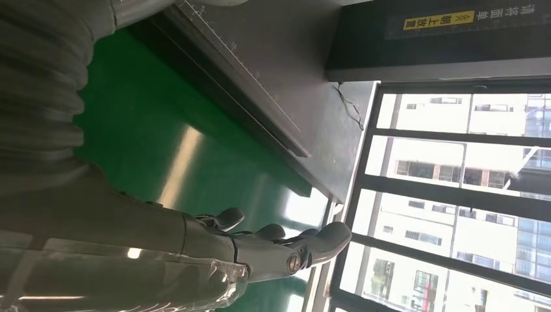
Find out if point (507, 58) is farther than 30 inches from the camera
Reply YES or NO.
NO
